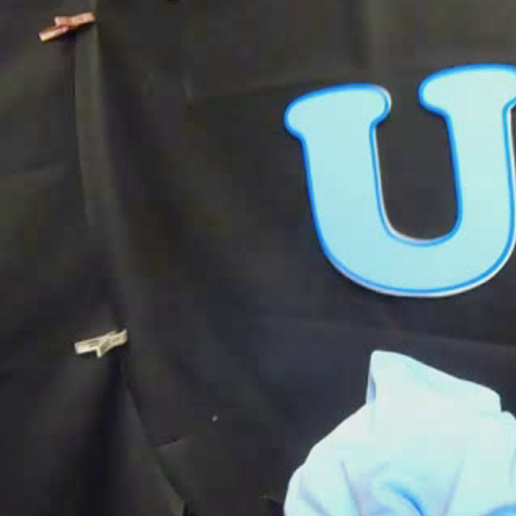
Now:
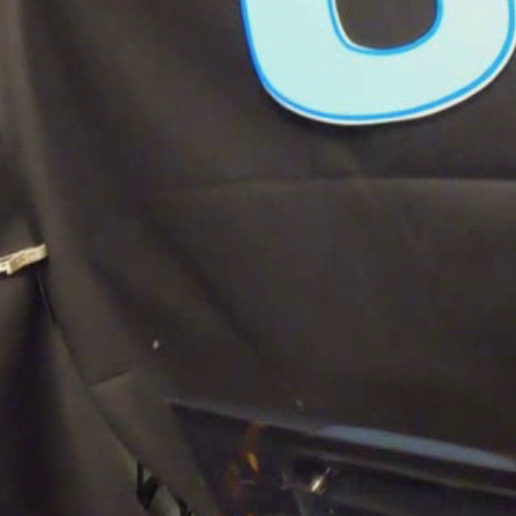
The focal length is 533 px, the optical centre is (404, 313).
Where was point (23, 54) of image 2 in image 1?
[111, 166]
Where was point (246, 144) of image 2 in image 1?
[307, 288]
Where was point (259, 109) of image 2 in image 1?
[320, 266]
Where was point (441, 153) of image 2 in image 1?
[455, 320]
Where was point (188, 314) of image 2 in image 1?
[249, 404]
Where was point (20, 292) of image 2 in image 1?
[103, 369]
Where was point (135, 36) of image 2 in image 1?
[218, 182]
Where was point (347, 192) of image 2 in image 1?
[384, 338]
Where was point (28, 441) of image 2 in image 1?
[96, 488]
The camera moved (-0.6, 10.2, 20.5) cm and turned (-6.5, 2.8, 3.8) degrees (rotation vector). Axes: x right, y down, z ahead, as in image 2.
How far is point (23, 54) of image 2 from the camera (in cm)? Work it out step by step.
In image 1: (111, 166)
Lens distortion: too large to triangulate
Estimated depth ≈ 58.5 cm
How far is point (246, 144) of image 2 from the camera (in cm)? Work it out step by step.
In image 1: (307, 288)
Lens distortion: too large to triangulate
Estimated depth ≈ 55.2 cm
